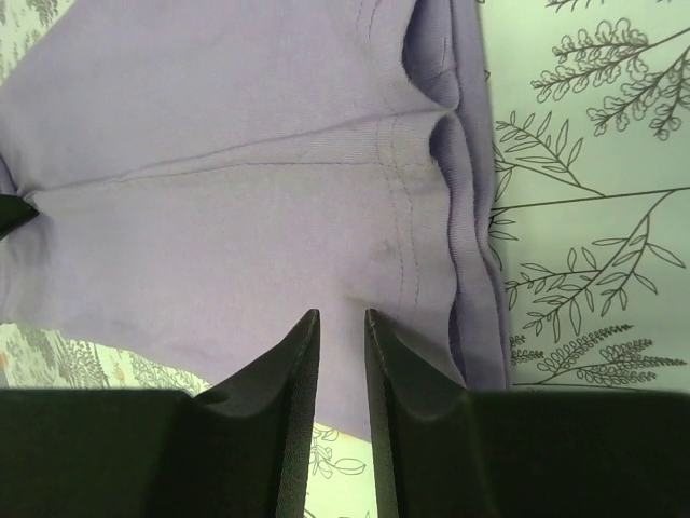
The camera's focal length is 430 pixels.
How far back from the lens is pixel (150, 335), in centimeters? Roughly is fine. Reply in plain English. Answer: From the lens, pixel (150, 335) is about 29 cm away.
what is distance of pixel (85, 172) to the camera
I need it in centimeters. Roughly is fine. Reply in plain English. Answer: The camera sees pixel (85, 172) at a depth of 30 cm.
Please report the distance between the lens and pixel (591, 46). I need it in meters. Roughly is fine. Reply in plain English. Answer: In camera coordinates, pixel (591, 46) has a depth of 0.10 m.
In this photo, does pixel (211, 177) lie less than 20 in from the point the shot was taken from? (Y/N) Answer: Y
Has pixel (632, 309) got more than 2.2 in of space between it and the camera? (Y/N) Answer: Y
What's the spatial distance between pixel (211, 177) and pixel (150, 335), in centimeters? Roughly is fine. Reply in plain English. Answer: As the crow flies, pixel (211, 177) to pixel (150, 335) is 14 cm.
